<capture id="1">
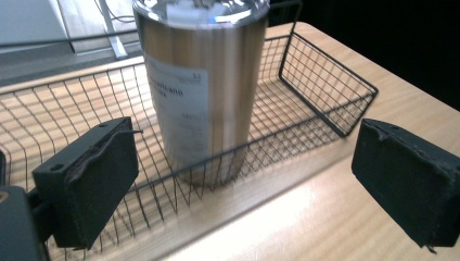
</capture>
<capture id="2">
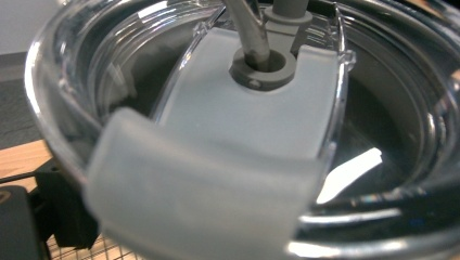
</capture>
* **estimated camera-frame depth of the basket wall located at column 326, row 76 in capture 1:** 40 centimetres
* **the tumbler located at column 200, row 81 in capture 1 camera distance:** 15 centimetres
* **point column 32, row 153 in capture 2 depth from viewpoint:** 32 centimetres
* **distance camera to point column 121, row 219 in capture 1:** 22 centimetres
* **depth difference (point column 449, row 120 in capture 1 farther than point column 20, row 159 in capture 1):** 9 centimetres
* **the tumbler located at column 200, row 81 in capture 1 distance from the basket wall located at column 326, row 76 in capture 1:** 32 centimetres
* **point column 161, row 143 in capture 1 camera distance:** 28 centimetres
